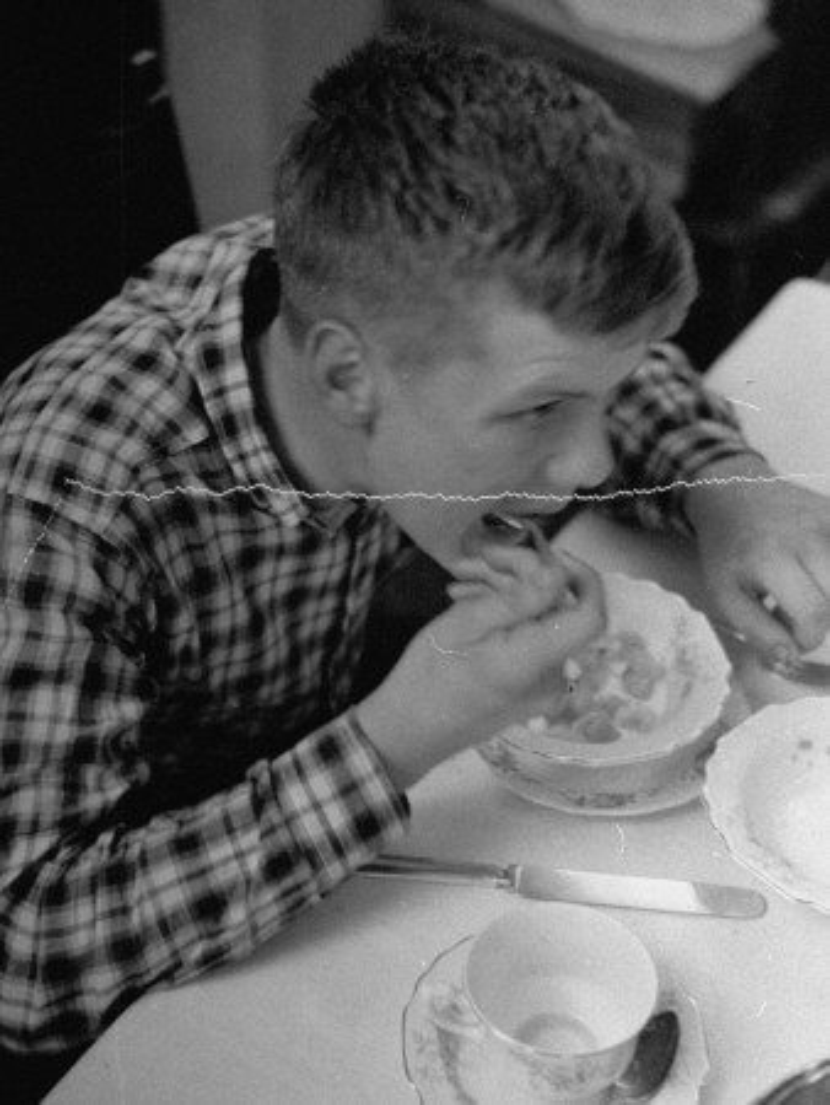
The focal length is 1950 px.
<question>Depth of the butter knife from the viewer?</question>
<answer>1002 millimeters</answer>
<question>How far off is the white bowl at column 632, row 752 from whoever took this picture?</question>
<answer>1046 millimeters</answer>
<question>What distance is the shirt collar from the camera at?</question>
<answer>1073 millimeters</answer>
